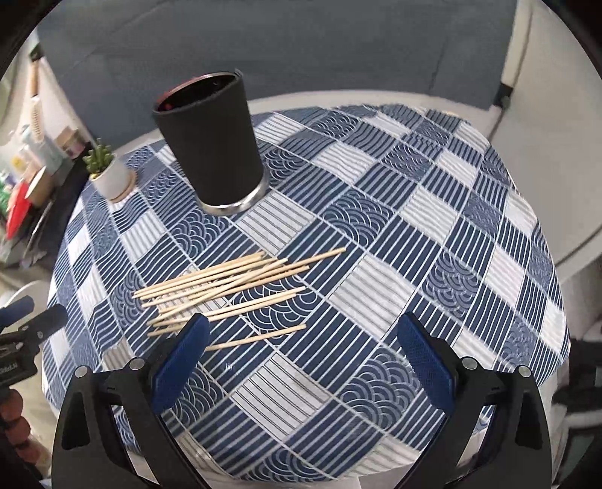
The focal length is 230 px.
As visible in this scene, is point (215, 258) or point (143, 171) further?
point (143, 171)

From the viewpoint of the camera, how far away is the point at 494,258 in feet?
0.787

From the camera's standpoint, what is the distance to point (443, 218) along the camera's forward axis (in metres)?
0.274

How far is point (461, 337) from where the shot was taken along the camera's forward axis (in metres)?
0.203

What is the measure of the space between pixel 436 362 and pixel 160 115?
27.7 cm

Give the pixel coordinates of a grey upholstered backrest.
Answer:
(282,48)

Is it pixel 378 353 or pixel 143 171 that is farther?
pixel 143 171

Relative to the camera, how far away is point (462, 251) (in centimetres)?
25.0

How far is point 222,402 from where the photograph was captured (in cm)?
19.5

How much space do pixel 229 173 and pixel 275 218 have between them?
8.2cm

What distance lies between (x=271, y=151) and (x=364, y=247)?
0.223m

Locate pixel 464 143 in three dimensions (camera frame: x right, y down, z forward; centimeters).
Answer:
(33.2, -21.6, 34.2)

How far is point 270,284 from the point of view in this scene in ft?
0.825

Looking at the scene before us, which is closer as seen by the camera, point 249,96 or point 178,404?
point 178,404

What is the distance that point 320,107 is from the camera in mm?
409

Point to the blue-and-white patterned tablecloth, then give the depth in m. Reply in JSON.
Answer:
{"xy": [432, 240], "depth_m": 0.259}

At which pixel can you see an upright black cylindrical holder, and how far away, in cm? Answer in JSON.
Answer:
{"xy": [210, 142], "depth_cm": 20.8}

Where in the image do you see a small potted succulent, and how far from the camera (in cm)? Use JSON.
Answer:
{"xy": [109, 173], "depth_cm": 29.5}

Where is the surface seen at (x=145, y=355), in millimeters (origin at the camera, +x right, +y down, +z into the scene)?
(-192, 130, 218)

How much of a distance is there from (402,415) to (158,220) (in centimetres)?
41.3

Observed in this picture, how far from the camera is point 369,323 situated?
8.80 inches
